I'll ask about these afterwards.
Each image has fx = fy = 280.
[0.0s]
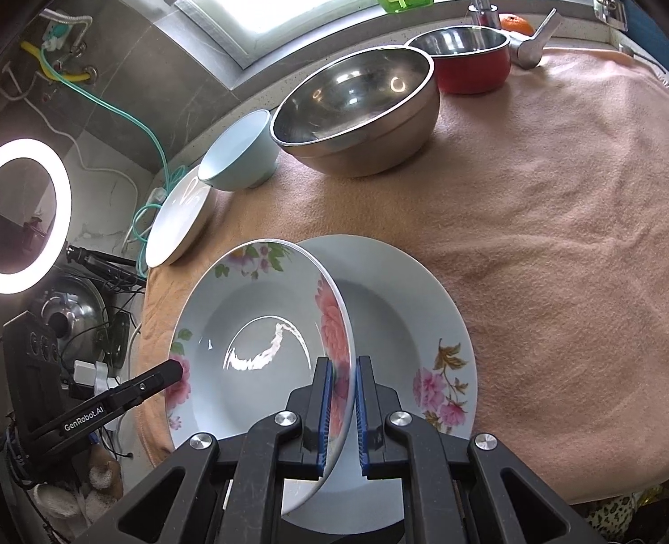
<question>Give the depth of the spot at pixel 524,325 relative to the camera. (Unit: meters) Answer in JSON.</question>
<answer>{"answer_m": 0.131}</answer>
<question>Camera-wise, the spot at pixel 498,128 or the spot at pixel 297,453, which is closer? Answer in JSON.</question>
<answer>{"answer": "spot at pixel 297,453"}</answer>
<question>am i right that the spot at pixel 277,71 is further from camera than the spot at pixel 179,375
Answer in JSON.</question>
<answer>{"answer": true}</answer>
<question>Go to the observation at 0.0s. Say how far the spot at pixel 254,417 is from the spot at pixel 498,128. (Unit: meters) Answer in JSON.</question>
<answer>{"answer_m": 0.299}</answer>
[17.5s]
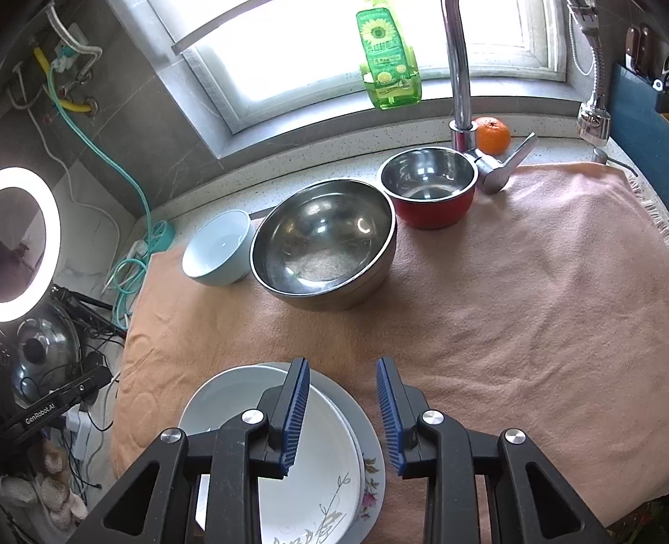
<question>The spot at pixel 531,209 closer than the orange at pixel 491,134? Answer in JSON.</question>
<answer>{"answer": true}</answer>
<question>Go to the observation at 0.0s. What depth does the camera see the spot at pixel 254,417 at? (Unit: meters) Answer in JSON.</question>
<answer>{"answer_m": 0.164}</answer>
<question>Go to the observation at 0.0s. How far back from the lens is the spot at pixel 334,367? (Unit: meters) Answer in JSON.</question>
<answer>{"answer_m": 0.128}</answer>
